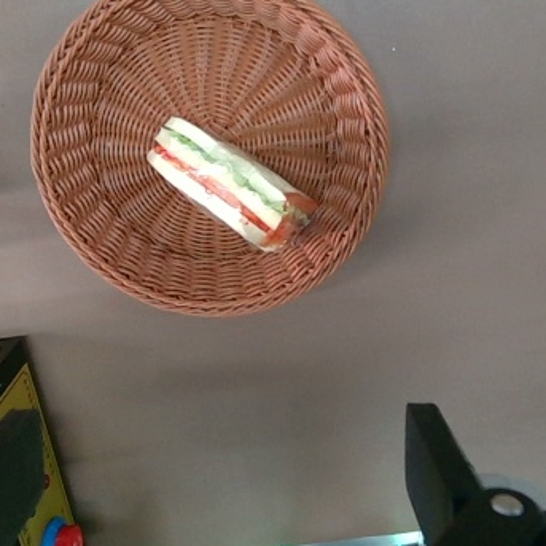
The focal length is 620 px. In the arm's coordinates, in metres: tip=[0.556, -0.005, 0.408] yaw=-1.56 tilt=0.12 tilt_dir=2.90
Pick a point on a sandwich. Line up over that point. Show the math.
Sandwich: pixel (231, 185)
Going straight down, the gripper lands at: (262, 124)
Gap right in the image ~ -0.021 m
Gap up in the image ~ -0.033 m
Image right, in the arm's axes = (cos(yaw), sin(yaw)) = (cos(-1.56), sin(-1.56)) = (0.011, -1.000)
Image up, in the arm's axes = (-sin(yaw), cos(yaw)) = (1.000, 0.011)
Move = gap right * image right + gap up * image up = -0.021 * (0.011, -1.000) + (-0.033) * (1.000, 0.011) = (-0.033, 0.021) m
Target = tip + move = (0.556, -0.005) + (-0.033, 0.021) = (0.523, 0.016) m
Length of the move = sqrt((-0.033)**2 + 0.021**2) = 0.039 m
Lined up before moving (within 0.02 m)? 0.039 >= 0.02, so no
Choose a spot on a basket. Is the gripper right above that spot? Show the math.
Basket: pixel (94, 117)
Going straight down, the gripper lands at: (262, 124)
Gap right in the image ~ -0.148 m
Gap up in the image ~ 0.008 m
Image right, in the arm's axes = (cos(yaw), sin(yaw)) = (cos(-1.56), sin(-1.56)) = (0.011, -1.000)
Image up, in the arm's axes = (-sin(yaw), cos(yaw)) = (1.000, 0.011)
Move = gap right * image right + gap up * image up = -0.148 * (0.011, -1.000) + 0.008 * (1.000, 0.011) = (0.006, 0.148) m
Target = tip + move = (0.556, -0.005) + (0.006, 0.148) = (0.562, 0.143) m
Length of the move = sqrt(0.006**2 + 0.148**2) = 0.148 m
Lined up (within 0.02 m)? 0.148 >= 0.02, so no
